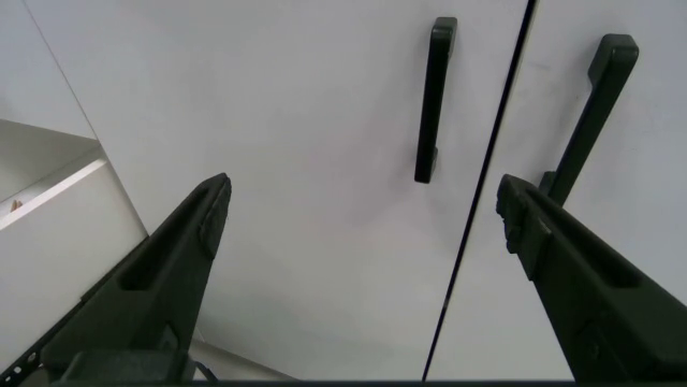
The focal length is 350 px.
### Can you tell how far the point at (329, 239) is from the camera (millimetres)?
About 347 millimetres from the camera.

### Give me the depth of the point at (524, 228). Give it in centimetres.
10.8 centimetres or so.

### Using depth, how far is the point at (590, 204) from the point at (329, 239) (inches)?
Roughly 8.5 inches.

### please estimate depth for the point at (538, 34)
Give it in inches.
Roughly 7.2 inches from the viewpoint.

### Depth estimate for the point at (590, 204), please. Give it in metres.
About 0.232 metres.

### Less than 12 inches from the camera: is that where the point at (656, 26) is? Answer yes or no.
Yes.

